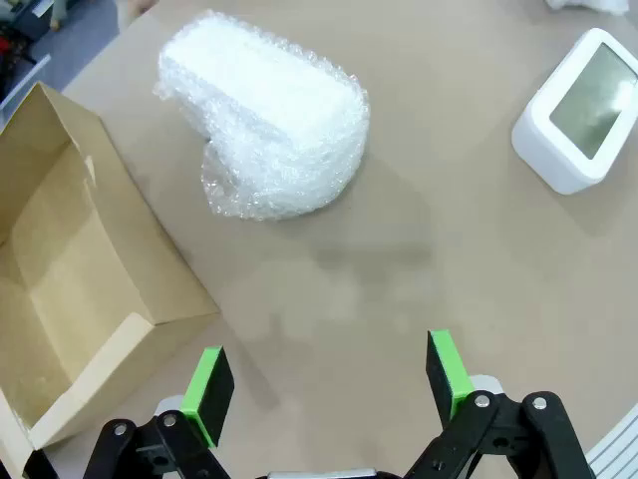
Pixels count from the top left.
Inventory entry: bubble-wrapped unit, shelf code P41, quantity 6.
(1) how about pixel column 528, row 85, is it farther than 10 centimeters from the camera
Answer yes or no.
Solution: Yes.
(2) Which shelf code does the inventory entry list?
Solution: P41
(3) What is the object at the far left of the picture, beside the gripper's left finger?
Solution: An open cardboard box
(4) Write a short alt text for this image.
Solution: Gripper above a packing table
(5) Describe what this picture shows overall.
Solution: A gripper with two black fingers edged in green reaches over a beige tabletop. An open cardboard box sits on the left, a bubble-wrapped item lies near the top, and a white device with a grey screen is on the right. Part of the floor shows in the top left corner.
